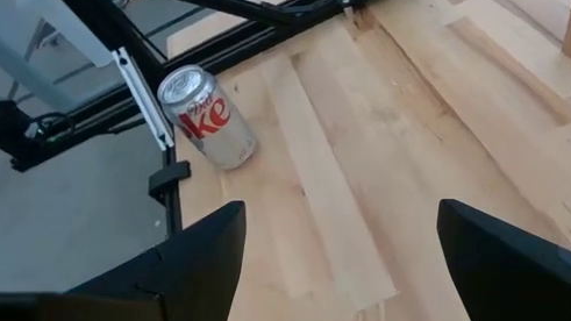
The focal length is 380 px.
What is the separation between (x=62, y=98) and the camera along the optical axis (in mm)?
2348

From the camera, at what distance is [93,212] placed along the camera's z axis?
1795 mm

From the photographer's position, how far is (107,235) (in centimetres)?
167.3

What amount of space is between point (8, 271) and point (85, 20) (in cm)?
175.9

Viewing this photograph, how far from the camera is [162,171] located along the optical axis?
0.504m

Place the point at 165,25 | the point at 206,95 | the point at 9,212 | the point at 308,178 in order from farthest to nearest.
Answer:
1. the point at 165,25
2. the point at 9,212
3. the point at 308,178
4. the point at 206,95

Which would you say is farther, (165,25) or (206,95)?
(165,25)

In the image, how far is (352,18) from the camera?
55.2 centimetres

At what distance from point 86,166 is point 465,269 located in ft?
7.243

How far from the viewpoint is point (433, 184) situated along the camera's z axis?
359 mm

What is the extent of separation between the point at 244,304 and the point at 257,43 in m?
0.383

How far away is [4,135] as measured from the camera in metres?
0.592

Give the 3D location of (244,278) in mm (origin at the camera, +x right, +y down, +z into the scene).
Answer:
(-39, 117, 380)

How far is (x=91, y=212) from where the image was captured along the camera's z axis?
1.802 meters

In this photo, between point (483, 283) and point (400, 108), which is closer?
point (483, 283)

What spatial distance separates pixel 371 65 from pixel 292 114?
0.397ft

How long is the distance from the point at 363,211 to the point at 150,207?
4.792 ft

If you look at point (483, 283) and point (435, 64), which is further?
point (435, 64)

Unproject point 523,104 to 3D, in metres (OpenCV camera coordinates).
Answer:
(0.246, -0.058, 0.369)

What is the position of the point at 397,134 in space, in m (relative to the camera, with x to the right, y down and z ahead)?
(0.123, -0.029, 0.407)

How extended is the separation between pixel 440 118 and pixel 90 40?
262.8 cm

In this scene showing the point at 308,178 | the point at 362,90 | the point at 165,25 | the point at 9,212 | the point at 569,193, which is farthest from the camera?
the point at 165,25

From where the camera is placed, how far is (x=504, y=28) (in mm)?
433
